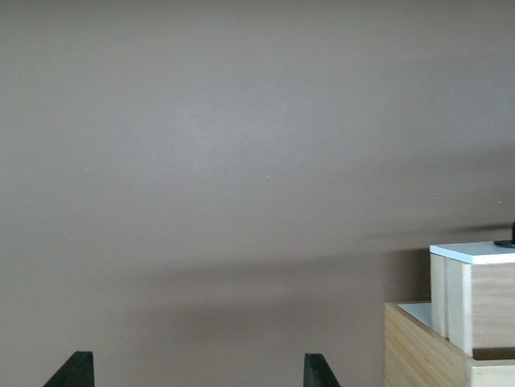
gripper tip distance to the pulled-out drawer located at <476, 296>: 0.345 m.
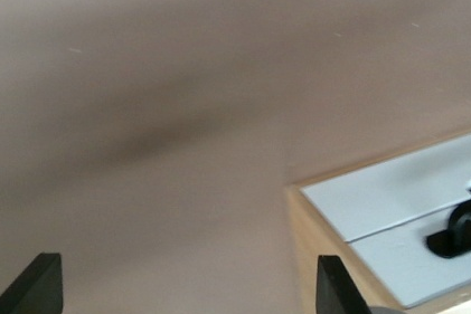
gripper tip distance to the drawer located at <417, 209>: 0.324 m.
